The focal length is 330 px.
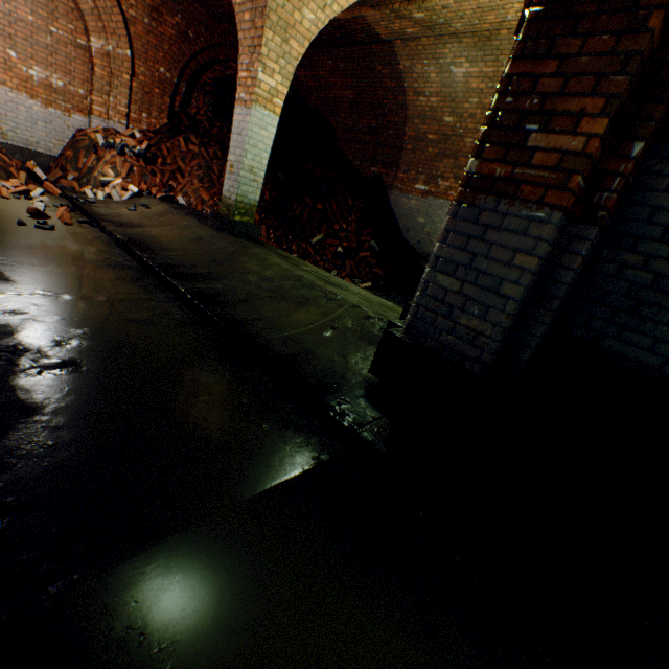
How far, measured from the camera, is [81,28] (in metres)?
7.06

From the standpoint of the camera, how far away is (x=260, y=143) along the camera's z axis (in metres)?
5.12

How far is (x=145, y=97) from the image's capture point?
26.3 feet

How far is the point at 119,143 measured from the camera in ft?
23.7

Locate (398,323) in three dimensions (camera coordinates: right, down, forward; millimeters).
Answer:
(556, -95, 2891)

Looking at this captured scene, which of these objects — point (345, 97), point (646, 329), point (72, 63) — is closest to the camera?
point (646, 329)

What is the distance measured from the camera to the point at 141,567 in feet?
3.75

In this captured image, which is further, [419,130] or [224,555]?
[419,130]

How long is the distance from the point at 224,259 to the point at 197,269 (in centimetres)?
48

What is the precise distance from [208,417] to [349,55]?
9.35 meters

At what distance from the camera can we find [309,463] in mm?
1844

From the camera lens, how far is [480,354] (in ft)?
7.35

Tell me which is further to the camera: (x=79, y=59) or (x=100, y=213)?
(x=79, y=59)

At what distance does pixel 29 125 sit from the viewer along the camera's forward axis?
23.5 feet

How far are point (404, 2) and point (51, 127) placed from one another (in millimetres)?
7695

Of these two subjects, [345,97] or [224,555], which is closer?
[224,555]

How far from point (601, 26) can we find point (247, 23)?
4.66m

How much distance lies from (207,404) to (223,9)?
403 inches

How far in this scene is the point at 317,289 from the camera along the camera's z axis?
381 cm

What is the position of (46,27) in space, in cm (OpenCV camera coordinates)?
(-580, -618, 674)

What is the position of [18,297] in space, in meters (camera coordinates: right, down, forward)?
(-2.40, -0.28, 2.54)

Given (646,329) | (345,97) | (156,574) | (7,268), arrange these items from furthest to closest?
(345,97) > (7,268) > (646,329) > (156,574)

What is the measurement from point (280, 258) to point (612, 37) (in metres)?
3.74
